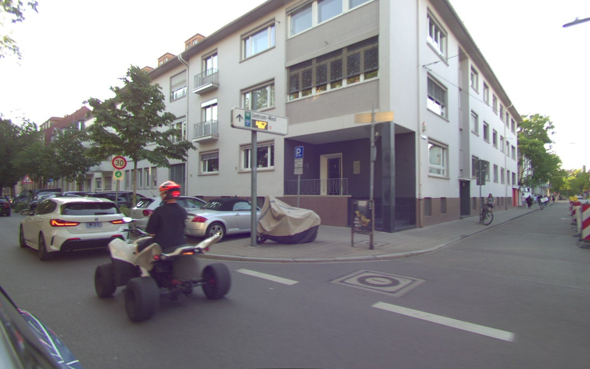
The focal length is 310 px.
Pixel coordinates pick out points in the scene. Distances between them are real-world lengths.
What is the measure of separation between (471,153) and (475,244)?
1349 centimetres

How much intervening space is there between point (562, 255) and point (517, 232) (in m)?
5.76

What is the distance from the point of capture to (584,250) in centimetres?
815

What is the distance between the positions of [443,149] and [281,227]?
490 inches

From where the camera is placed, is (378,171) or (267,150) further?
(267,150)

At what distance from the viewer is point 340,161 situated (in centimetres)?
1611

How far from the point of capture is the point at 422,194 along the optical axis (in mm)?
13115

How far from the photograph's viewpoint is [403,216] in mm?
13441

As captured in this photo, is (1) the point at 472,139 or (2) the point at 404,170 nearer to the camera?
(2) the point at 404,170

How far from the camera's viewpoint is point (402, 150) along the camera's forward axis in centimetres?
1348

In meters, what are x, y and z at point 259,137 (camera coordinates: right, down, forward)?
(-1.64, -2.35, 16.04)

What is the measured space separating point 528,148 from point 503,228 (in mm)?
33147

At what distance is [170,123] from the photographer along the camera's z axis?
42.3ft

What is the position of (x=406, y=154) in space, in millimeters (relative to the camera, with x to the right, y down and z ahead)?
(5032, -1237, 13334)

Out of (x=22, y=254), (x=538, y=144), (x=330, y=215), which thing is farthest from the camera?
(x=538, y=144)

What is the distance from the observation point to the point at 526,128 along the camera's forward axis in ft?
175

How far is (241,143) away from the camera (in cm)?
1692

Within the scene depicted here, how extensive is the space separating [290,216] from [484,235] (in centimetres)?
791

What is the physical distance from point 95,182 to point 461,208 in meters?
35.6

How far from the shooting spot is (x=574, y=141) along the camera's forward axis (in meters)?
28.4

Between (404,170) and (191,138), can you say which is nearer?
(404,170)

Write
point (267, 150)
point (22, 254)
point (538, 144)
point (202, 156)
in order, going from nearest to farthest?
point (22, 254) → point (267, 150) → point (202, 156) → point (538, 144)

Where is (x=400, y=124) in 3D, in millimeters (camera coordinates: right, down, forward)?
(4278, -2222, 11940)
